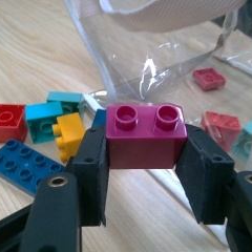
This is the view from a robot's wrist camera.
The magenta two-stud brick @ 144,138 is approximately 3.1cm in width.
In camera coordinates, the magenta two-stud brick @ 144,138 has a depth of 8.9cm.
